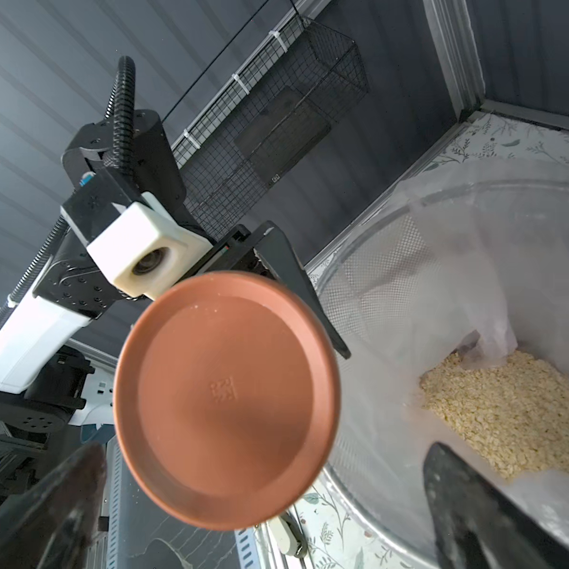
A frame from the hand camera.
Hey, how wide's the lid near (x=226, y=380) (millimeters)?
Roughly 71 millimeters.
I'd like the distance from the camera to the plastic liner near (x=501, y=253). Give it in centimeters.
27.2 centimeters, roughly.
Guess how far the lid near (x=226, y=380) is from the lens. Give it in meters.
0.100 meters or so.
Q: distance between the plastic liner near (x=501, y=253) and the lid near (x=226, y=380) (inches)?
Straight line: 10.9 inches.
